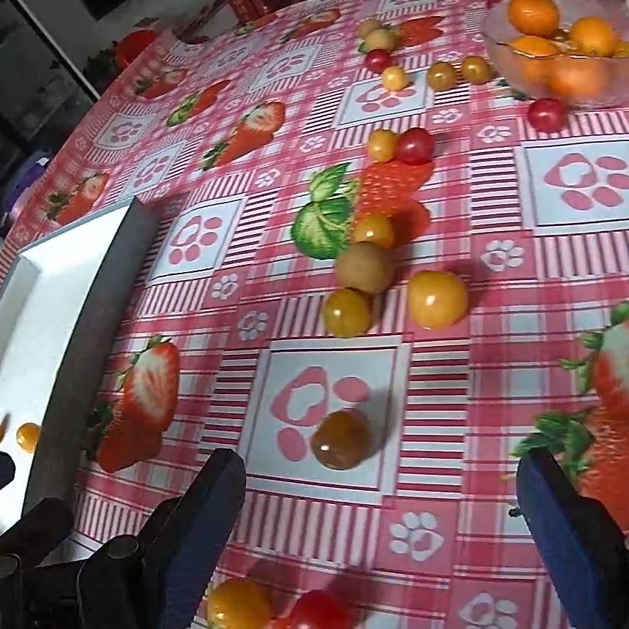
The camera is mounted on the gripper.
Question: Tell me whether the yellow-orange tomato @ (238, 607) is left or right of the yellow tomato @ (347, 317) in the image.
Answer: left

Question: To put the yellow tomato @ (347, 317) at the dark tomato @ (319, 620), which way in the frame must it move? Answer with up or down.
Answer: down

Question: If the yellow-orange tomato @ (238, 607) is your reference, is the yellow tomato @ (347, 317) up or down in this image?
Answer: up

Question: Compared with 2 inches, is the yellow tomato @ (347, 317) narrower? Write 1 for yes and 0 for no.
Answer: 1

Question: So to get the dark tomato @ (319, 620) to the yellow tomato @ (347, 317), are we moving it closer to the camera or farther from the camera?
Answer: farther

